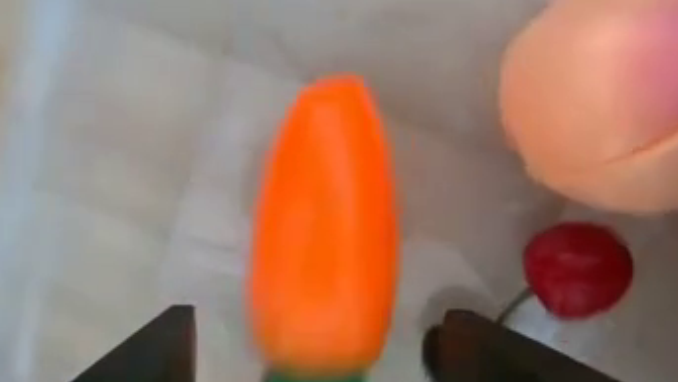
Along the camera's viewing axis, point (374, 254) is 156 mm out.
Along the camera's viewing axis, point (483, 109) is 188 mm out.
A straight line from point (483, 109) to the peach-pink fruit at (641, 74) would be 53 mm long.
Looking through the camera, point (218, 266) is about 200 mm away.
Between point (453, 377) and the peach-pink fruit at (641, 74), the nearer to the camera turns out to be point (453, 377).
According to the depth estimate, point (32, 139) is 197 mm from the camera.
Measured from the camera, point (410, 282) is 197 mm away.
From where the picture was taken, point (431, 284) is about 197 mm away.
